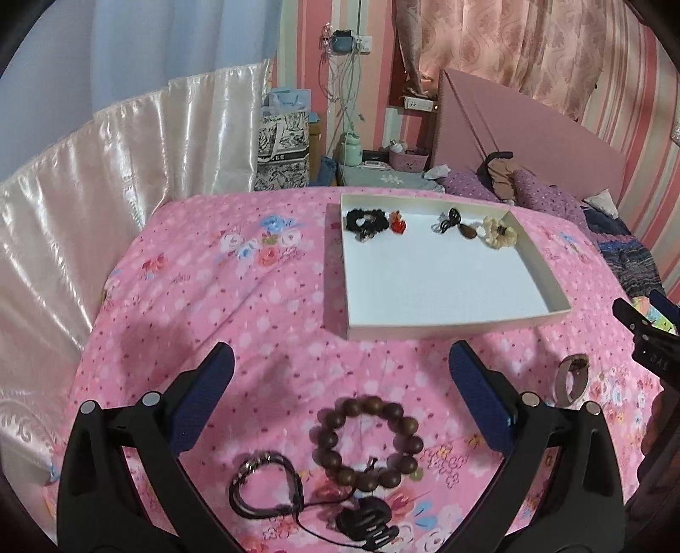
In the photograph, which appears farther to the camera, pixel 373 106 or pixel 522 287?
pixel 373 106

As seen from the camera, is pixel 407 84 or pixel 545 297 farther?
pixel 407 84

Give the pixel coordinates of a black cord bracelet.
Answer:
[265, 485]

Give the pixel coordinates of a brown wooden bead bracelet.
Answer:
[367,442]

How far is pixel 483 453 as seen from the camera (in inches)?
7.25

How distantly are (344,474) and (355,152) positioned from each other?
49.80 inches

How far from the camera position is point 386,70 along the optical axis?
0.953 m

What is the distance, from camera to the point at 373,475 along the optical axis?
172mm

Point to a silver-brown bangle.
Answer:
(571, 378)

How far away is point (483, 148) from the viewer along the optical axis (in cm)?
110.3

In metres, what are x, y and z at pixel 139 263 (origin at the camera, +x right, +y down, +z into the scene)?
(-0.303, -0.013, 0.315)

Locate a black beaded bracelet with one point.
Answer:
[365, 221]

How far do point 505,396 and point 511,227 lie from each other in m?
0.456

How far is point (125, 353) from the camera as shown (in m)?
0.218

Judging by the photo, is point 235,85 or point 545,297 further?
point 235,85

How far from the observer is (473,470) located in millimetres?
173

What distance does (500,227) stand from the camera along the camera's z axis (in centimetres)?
40.2

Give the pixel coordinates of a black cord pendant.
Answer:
(457, 221)

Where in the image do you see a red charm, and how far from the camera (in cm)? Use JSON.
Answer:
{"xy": [398, 222], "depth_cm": 39.2}

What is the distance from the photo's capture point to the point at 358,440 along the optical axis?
20.1 centimetres

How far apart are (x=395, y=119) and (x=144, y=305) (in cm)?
130.1

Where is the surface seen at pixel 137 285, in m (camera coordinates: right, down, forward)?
(-0.282, 0.019, 0.288)

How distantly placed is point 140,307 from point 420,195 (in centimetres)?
48.9
